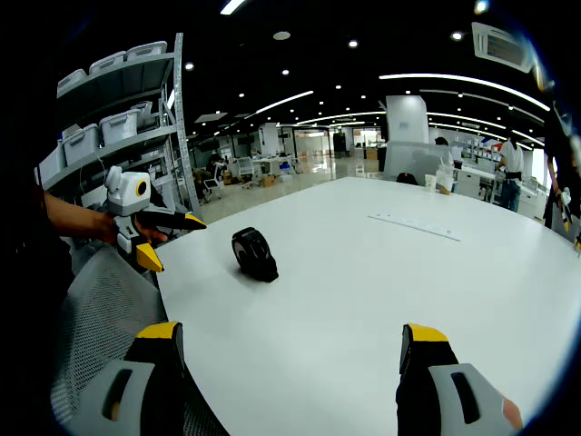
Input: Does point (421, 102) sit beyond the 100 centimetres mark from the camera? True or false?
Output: True
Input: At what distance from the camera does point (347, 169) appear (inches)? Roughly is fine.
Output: 177 inches
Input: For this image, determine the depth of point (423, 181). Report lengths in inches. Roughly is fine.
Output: 36 inches
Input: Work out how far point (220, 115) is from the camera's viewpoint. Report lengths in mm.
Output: 4468 millimetres
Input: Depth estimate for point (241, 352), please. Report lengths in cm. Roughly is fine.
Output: 20 centimetres
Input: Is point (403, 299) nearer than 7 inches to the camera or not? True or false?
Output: False
